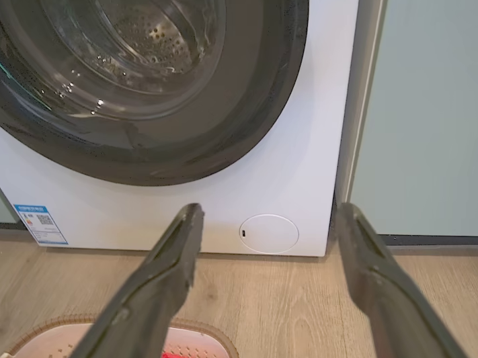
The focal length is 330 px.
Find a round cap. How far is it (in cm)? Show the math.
Pixel: (269, 234)
Endpoints: (241, 234), (298, 234)
Size in pixels = 298 - 241 = 57 px
Actual size ~ 10.9 cm
Distance from the camera = focal length * actual size / size in pixels = 330 * 10.9 / 57 = 63.1 cm
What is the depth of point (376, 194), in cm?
58.1
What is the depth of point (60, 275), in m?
0.665
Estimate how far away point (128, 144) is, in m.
0.493
